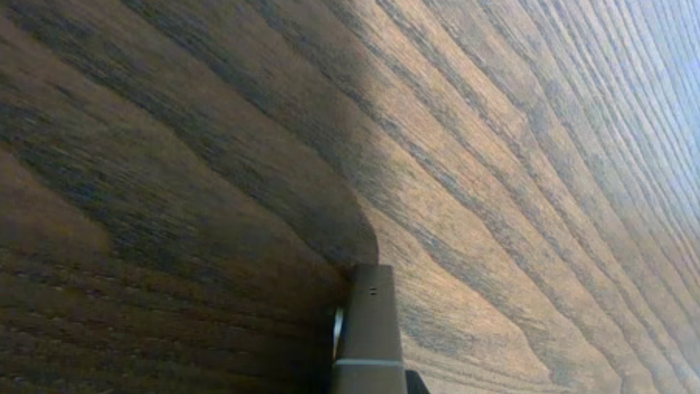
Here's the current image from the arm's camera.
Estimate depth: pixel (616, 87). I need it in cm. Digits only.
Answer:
18.2
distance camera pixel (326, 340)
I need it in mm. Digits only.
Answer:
108
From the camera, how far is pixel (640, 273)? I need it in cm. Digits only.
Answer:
22.7
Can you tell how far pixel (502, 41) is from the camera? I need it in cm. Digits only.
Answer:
13.3
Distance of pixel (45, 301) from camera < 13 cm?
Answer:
yes
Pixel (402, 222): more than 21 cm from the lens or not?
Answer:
no
